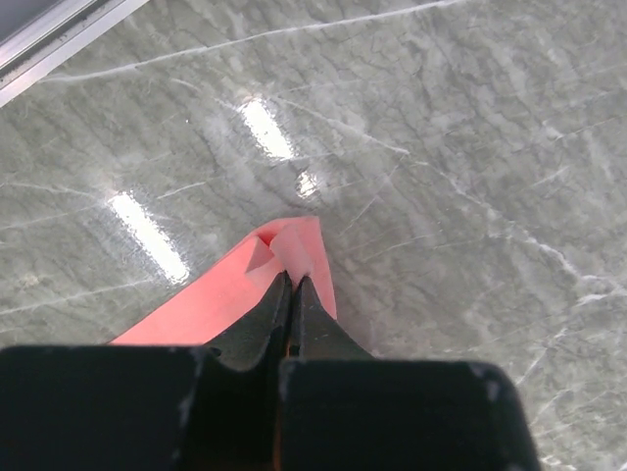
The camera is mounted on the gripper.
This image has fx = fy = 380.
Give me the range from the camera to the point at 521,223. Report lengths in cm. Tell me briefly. Around 25.9 cm.
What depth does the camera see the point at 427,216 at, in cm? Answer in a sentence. I'd say 25.2 cm.
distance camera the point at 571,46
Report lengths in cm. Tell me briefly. Maybe 24.3 cm.
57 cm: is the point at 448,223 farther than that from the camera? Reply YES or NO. NO
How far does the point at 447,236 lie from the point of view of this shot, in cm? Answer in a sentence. It's 25.6 cm away.
